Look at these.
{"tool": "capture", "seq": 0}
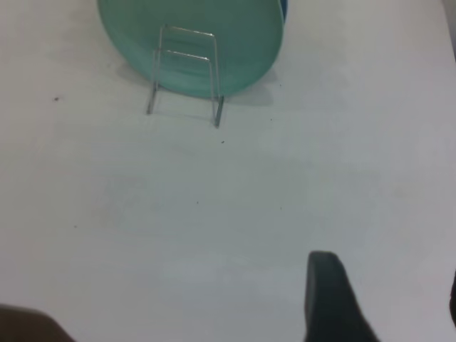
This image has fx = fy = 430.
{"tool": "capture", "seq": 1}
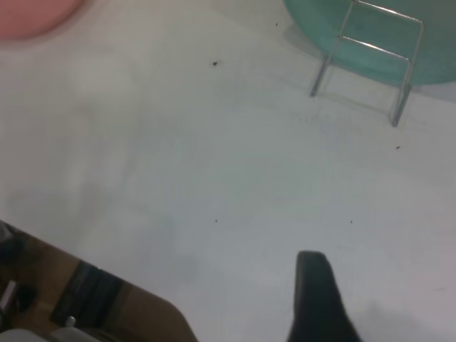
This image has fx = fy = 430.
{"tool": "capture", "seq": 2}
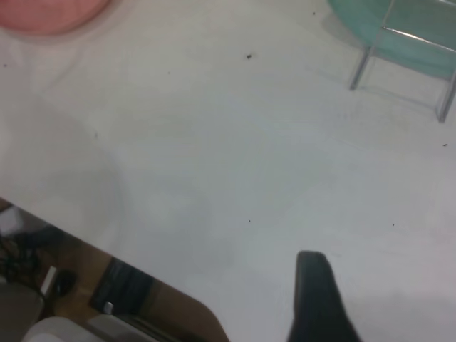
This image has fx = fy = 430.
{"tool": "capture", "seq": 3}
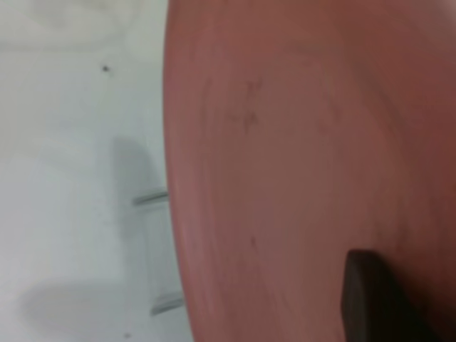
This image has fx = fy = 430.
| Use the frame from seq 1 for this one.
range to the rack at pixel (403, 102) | 43 cm |
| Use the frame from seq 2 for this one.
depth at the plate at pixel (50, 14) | 52 cm |
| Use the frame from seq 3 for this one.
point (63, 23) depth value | 36 cm |
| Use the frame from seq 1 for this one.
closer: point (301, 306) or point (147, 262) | point (301, 306) |
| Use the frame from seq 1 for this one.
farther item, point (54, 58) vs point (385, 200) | point (54, 58) |
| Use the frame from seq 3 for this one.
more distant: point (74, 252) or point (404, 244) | point (74, 252) |
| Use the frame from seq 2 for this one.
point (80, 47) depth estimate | 51 cm |
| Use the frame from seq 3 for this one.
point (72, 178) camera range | 34 cm |
